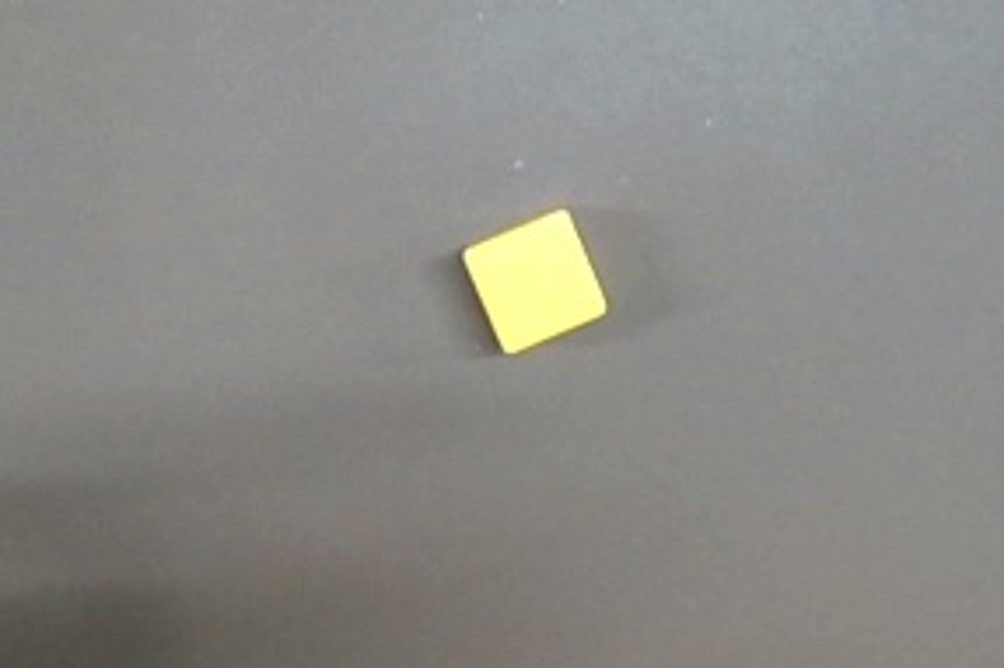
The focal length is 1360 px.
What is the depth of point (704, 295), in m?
0.641
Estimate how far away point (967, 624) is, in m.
0.673
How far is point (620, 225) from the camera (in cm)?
63.4
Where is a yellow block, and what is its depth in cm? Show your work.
Pixel: (540, 288)
Opposite edges: (512, 228), (558, 334)
Span in the image = sqrt((558 - 512)^2 + (334 - 228)^2) = 116 px
True span: about 5.1 cm
Distance from the camera = focal length * true span / span in the image = 1360 * 5.1 / 116 = 59.8 cm
